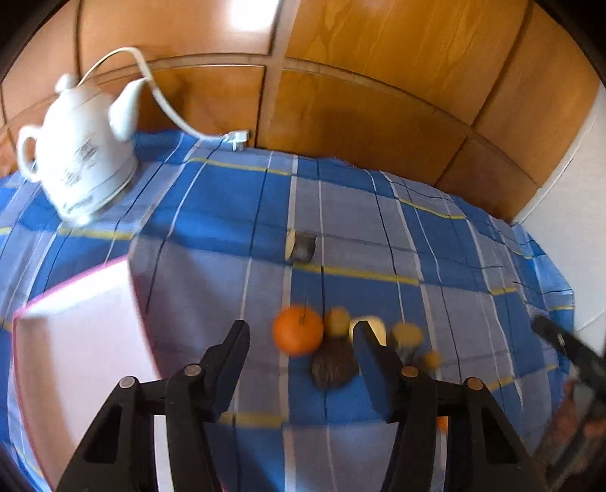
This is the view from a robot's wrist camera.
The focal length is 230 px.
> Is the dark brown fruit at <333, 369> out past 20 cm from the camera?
No.
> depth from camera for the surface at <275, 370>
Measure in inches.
It's about 7.1 in away.
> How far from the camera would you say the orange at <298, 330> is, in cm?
It's about 17.6 cm away.
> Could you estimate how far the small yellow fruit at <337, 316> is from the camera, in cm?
It's roughly 20.2 cm from the lens.
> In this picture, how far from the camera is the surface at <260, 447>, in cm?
It's about 13.0 cm away.
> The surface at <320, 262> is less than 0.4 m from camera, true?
Yes.
